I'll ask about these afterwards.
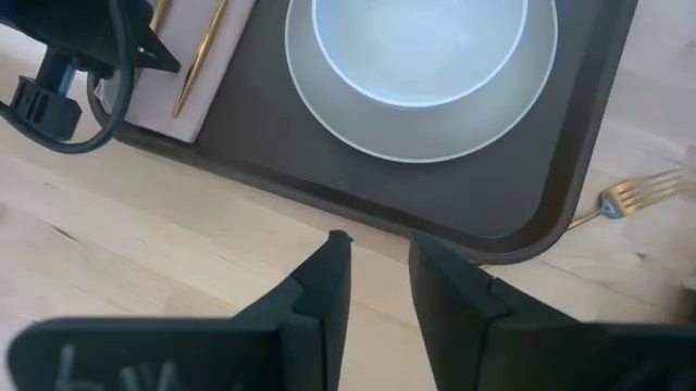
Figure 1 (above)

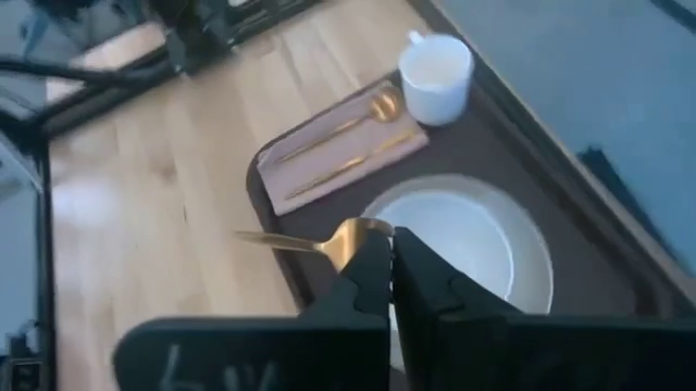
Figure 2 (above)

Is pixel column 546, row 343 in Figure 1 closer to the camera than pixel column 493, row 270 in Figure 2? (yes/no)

yes

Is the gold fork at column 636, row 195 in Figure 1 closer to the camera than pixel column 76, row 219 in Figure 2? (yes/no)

yes

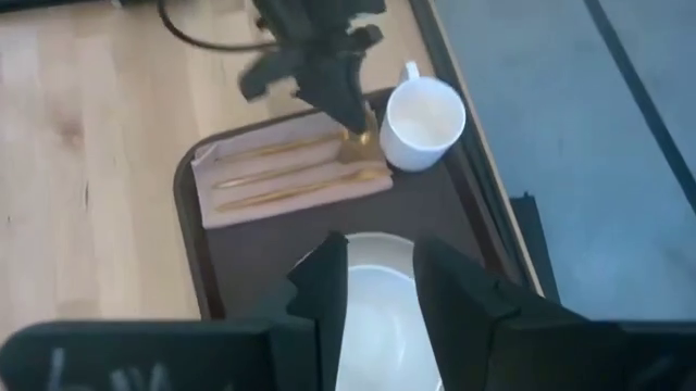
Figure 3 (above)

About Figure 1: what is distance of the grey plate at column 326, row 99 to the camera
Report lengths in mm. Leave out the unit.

304

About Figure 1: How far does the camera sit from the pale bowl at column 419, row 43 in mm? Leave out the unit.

303

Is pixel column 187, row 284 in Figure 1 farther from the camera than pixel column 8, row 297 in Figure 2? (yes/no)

no

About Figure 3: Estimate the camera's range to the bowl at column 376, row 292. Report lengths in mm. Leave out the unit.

374

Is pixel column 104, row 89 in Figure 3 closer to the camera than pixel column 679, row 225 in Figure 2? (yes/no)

yes

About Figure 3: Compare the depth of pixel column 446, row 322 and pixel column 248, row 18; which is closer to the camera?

pixel column 446, row 322

